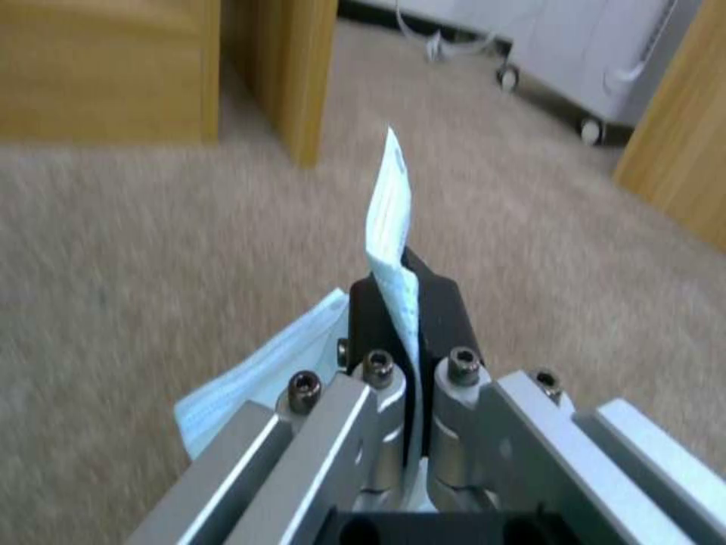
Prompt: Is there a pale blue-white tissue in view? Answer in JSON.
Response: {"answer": true}

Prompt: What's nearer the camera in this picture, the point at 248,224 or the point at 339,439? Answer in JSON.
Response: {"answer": "point at 339,439"}

